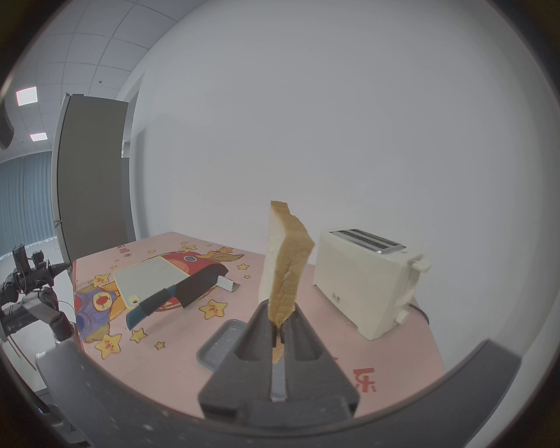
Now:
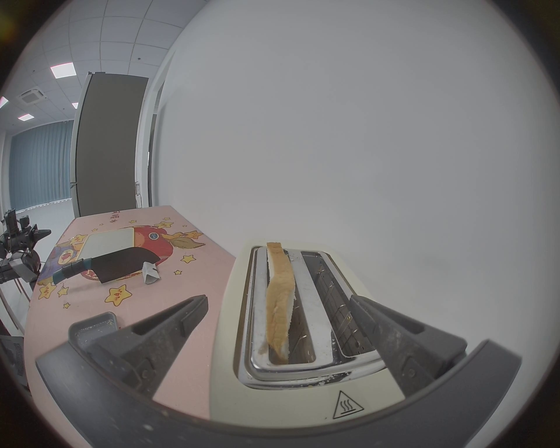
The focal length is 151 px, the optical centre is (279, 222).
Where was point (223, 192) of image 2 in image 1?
[258, 209]
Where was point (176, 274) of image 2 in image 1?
[247, 278]
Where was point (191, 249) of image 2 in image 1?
[237, 260]
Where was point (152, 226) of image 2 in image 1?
[178, 251]
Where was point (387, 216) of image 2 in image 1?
[375, 206]
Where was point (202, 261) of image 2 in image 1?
[256, 265]
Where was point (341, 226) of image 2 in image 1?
[353, 216]
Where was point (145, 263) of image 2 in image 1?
[219, 277]
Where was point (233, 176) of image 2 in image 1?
[269, 196]
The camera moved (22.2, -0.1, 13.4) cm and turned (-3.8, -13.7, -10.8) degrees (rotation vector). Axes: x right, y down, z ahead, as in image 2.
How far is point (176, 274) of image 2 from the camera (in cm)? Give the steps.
Match in image 1: (247, 278)
Lens distortion: too large to triangulate
Depth by eye ≈ 30.2 cm
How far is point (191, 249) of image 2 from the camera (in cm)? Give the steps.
Match in image 1: (237, 260)
Lens distortion: too large to triangulate
Depth by eye ≈ 40.9 cm
